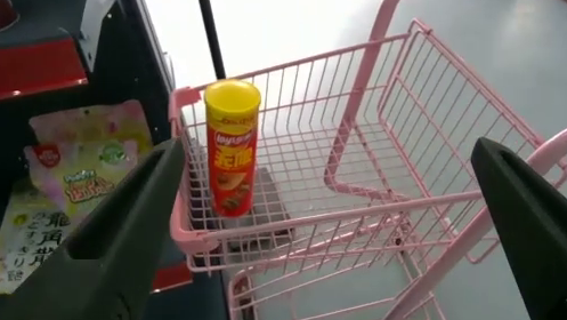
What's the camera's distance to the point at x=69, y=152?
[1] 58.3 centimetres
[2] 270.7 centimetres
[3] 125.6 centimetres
1
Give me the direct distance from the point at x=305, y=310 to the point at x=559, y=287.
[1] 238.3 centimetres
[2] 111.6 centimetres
2
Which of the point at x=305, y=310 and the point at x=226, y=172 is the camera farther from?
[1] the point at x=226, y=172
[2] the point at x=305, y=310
2
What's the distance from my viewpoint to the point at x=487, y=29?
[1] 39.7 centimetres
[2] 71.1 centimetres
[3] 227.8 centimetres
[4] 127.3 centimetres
3
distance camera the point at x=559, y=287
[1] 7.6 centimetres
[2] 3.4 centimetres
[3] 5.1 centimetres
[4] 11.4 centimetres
1
